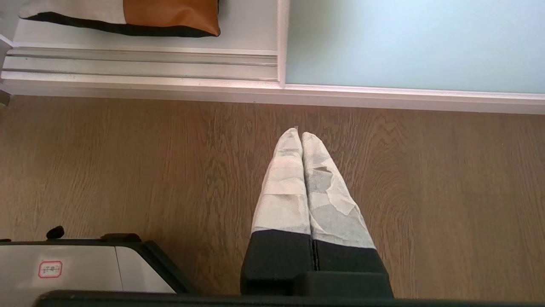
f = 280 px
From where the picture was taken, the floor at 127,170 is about 71.8 centimetres away.
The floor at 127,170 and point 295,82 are 48.9 centimetres apart.
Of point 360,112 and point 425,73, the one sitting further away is point 360,112.
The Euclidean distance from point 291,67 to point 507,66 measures 45.8 centimetres.
